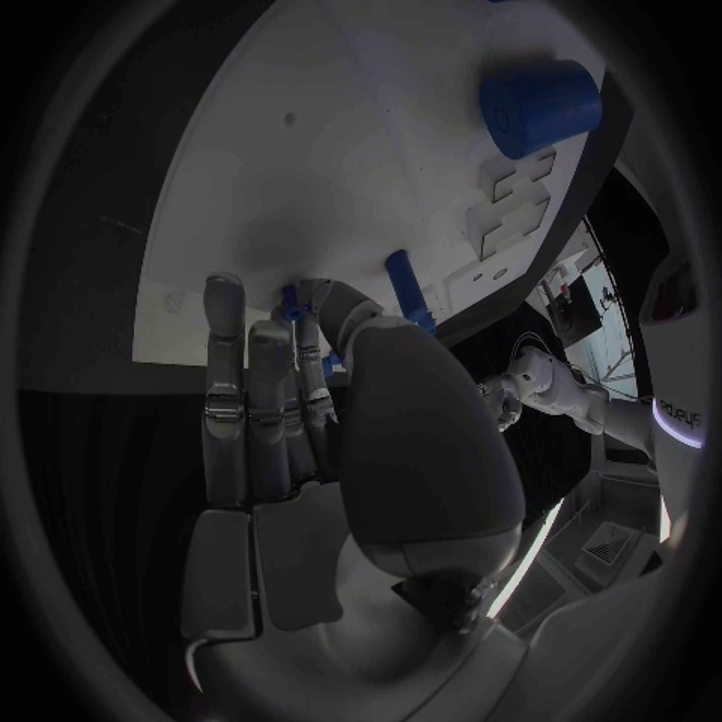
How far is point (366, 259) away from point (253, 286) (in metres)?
0.067

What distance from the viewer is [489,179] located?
0.280 feet

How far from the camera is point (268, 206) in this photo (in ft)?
0.211

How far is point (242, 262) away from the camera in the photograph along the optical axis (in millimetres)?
81

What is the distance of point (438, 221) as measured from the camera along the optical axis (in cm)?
11.6

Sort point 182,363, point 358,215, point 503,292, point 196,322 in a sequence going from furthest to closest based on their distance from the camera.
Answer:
point 503,292, point 182,363, point 196,322, point 358,215

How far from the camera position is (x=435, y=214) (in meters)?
0.108

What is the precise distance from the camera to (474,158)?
0.245ft

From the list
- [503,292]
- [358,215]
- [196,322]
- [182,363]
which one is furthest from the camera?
[503,292]

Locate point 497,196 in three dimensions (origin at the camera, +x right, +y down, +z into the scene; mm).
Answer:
(90, -83, 93)

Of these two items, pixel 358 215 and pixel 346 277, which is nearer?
pixel 358 215

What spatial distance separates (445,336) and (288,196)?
1.556 feet

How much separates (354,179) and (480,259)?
5.27 inches

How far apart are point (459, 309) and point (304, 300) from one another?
0.949 ft

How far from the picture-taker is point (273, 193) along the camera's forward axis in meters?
0.060

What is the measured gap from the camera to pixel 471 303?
1.002ft

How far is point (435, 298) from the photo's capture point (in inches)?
9.07

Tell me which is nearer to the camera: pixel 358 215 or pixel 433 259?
pixel 358 215

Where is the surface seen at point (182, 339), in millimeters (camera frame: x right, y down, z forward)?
(-132, -13, 122)

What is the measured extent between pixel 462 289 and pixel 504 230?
4.38 inches

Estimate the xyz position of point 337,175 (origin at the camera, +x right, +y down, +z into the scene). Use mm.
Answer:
(-7, -57, 65)

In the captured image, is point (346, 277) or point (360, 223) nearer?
point (360, 223)

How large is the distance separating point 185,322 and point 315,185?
0.375ft
